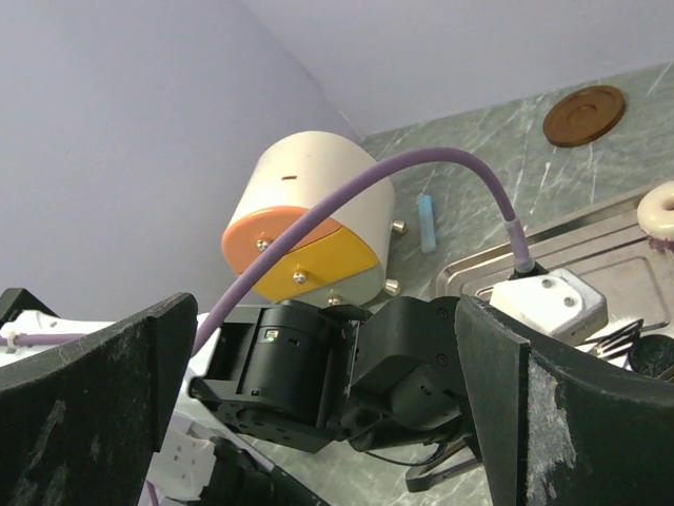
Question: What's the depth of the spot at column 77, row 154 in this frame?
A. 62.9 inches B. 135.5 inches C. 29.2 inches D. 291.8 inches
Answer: C.

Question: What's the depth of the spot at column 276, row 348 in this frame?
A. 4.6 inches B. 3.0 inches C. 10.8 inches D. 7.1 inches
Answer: C.

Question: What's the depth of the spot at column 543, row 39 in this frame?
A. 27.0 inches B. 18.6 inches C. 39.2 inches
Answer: A.

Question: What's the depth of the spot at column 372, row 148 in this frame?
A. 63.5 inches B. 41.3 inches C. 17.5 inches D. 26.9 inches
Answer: B.

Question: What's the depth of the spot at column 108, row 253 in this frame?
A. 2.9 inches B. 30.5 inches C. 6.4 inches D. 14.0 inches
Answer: B.

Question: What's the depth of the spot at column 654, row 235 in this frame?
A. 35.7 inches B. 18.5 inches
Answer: B.

